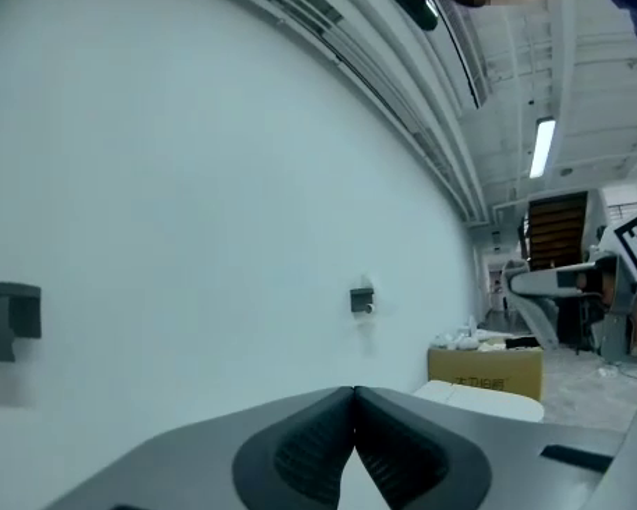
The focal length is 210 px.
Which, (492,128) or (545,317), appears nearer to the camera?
(545,317)

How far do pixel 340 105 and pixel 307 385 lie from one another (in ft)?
5.227

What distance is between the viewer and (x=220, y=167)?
2.195 ft

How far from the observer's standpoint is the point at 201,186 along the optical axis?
2.018ft

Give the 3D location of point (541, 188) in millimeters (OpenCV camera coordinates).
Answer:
(3986, -1426, 2580)

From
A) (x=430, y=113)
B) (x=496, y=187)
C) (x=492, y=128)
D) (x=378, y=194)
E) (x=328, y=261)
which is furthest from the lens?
(x=496, y=187)

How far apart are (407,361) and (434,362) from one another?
37.1cm

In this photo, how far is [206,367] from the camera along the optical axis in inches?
19.93

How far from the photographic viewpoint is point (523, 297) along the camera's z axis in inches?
7.43

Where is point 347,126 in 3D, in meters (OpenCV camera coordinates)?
(0.163, -0.835, 1.272)

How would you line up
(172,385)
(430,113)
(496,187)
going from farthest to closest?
1. (496,187)
2. (430,113)
3. (172,385)

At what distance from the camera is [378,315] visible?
1.065 meters

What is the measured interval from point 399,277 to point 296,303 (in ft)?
2.713

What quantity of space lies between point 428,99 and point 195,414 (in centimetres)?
248.5

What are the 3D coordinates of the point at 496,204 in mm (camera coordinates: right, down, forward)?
(3397, -1128, 3232)

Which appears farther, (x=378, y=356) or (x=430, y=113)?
(x=430, y=113)

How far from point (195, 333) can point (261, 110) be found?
0.868 m

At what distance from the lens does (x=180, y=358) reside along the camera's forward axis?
47.0 centimetres

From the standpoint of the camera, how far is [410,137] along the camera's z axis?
5.931ft

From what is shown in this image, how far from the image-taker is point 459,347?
4.264 ft

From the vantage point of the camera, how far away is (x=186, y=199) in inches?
22.71

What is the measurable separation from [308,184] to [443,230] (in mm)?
2122

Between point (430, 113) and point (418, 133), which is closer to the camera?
point (430, 113)
